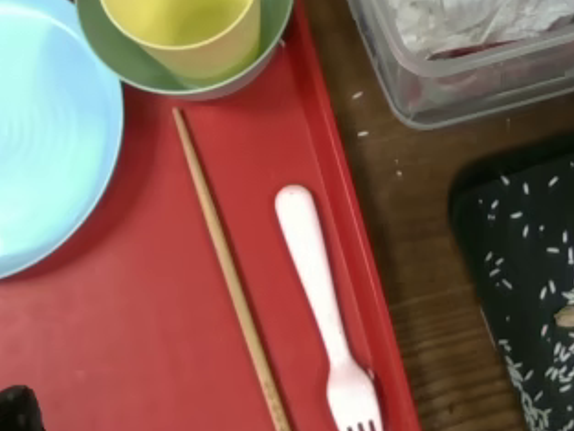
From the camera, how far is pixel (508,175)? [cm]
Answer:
33.7cm
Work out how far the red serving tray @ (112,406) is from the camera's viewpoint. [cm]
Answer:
34.3cm
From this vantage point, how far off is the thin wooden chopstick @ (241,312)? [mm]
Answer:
338mm
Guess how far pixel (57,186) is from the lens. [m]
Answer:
0.358m
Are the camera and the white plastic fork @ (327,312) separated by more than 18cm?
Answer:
yes
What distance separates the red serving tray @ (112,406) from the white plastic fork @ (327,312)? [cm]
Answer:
13.2cm
